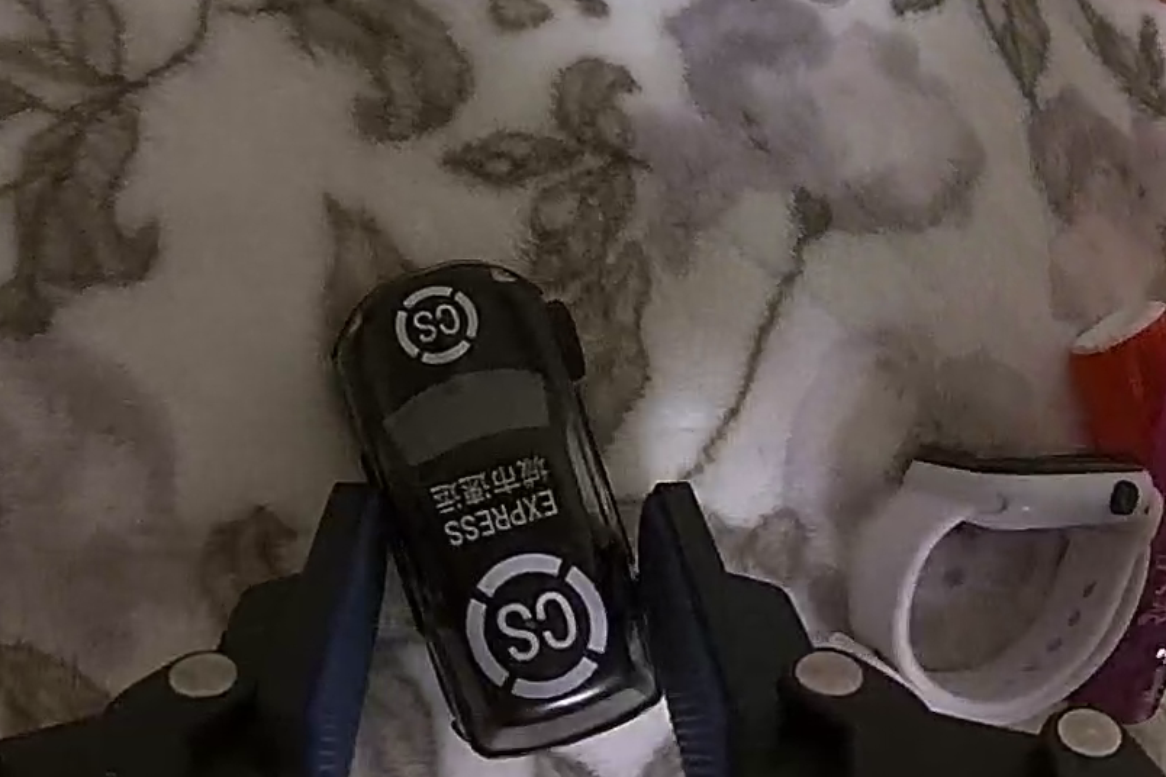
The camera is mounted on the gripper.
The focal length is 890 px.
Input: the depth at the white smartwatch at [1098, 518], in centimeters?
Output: 11.5 cm.
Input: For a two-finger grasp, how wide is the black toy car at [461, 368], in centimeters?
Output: 2.8 cm.
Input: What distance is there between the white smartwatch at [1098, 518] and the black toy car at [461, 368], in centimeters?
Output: 10.3 cm.
